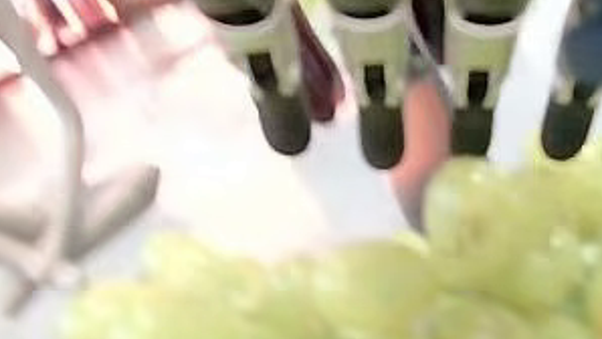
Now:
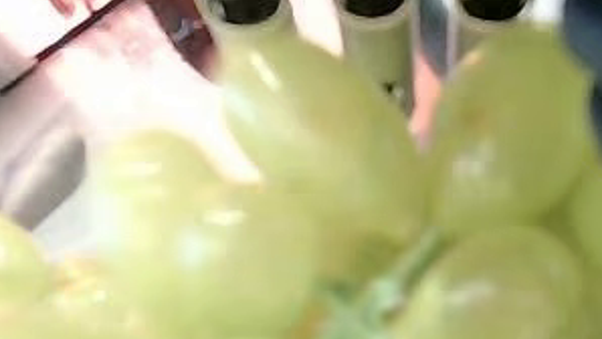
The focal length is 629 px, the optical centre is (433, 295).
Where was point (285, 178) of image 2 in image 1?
[516, 219]
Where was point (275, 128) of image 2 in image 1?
[516, 189]
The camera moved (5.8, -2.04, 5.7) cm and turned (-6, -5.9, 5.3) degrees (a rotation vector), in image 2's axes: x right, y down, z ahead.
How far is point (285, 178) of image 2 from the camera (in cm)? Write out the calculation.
Same point in image 1: (516, 219)
Lens distortion: small
With the camera's turn undone = (516, 219) rotated by (6, 5.9, -5.3) degrees = (574, 138)
Parallax in x = 574 − 285 = 289 px
Pixels from centre = 574 − 433 = 141 px
Depth = (focal length × move right − pixels from centre × move ahead) ÷ parallax = (629 × 5.8 − 141 × 5.7) ÷ 289 = (3648.2 − 803.7) ÷ 289 = 2844.5 ÷ 289 = 9.8 cm
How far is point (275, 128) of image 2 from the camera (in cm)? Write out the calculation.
Same point in image 1: (516, 189)
Lens distortion: small
With the camera's turn undone = (516, 189) rotated by (6, 5.9, -5.3) degrees = (572, 106)
Parallax in x = 572 − 275 = 297 px
Pixels from centre = 572 − 433 = 139 px
Depth = (focal length × move right − pixels from centre × move ahead) ÷ parallax = (629 × 5.8 − 139 × 5.7) ÷ 297 = (3648.2 − 792.3) ÷ 297 = 2855.9 ÷ 297 = 9.6 cm
